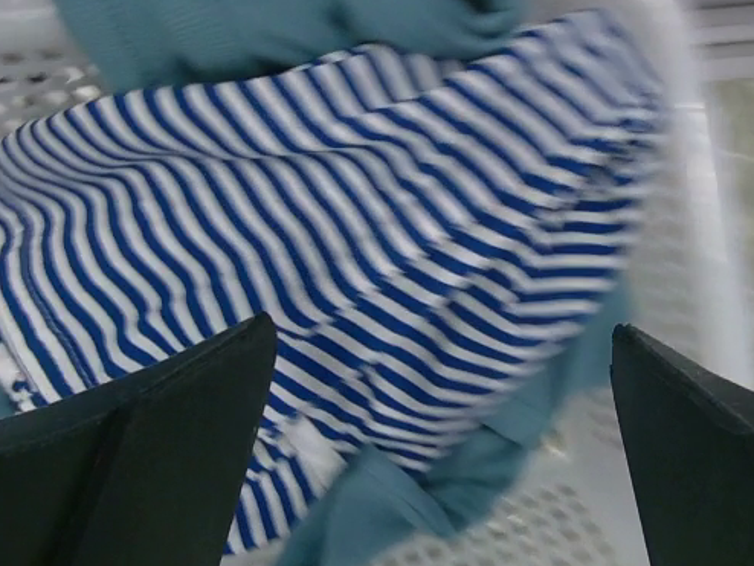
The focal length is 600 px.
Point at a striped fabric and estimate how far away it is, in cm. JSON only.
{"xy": [428, 218], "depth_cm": 20.3}
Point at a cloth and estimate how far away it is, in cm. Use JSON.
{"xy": [228, 2], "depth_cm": 18.1}
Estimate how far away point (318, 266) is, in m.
0.213
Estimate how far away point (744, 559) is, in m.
0.077
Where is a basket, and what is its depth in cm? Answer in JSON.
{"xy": [686, 276], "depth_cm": 23.0}
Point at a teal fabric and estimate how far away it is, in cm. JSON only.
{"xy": [373, 505], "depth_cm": 25.3}
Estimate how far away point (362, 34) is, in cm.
19.3
